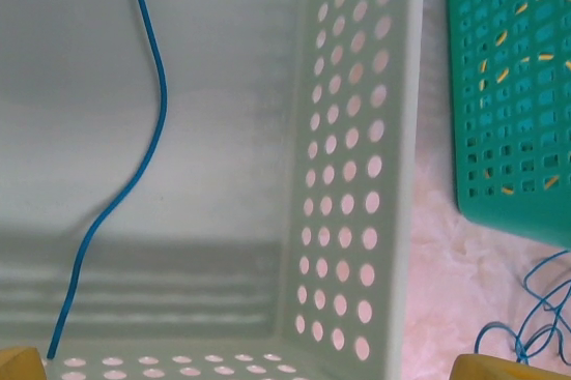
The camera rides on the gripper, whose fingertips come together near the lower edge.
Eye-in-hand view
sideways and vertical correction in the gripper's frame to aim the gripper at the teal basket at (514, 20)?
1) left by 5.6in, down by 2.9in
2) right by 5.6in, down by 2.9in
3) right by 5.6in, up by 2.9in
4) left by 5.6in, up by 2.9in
3) right by 5.6in, up by 2.9in
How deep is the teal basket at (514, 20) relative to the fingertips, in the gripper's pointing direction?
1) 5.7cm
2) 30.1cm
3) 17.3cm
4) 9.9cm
3) 17.3cm
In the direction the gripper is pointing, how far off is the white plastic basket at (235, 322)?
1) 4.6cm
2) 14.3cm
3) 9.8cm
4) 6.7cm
3) 9.8cm
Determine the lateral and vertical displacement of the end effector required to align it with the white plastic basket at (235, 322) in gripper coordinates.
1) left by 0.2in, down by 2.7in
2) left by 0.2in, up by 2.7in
1) left by 0.2in, down by 2.7in
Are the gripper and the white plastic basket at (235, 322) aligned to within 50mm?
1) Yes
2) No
2) No
